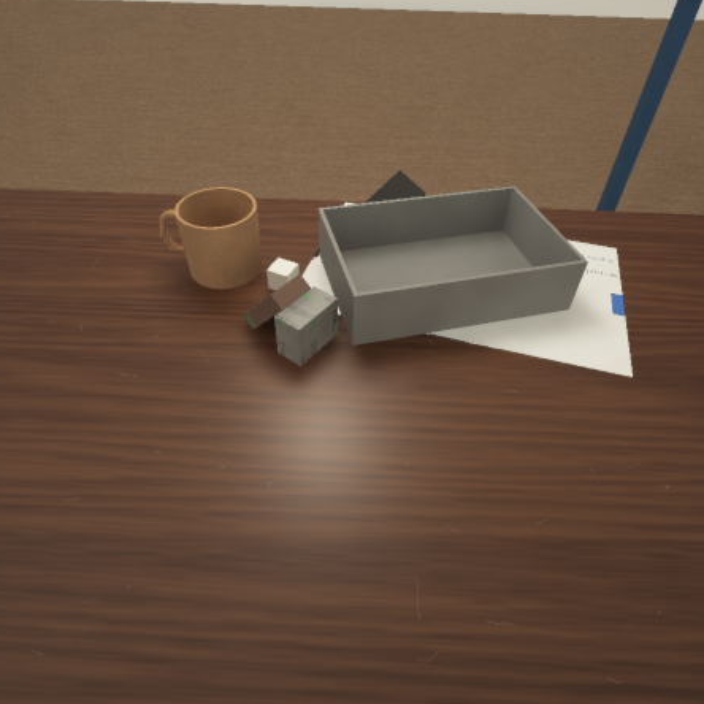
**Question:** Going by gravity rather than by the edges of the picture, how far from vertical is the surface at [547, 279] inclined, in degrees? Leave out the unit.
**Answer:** 0

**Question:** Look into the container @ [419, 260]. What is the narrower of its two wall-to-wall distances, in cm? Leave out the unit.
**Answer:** 16.5

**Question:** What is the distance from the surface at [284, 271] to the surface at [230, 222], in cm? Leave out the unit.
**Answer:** 11.7

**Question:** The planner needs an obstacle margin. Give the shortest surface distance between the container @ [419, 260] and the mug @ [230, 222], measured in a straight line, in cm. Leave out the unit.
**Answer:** 7.5

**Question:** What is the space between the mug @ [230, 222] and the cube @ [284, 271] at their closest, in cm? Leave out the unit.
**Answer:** 2.6

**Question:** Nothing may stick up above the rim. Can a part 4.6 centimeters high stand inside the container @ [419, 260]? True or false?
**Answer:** True.

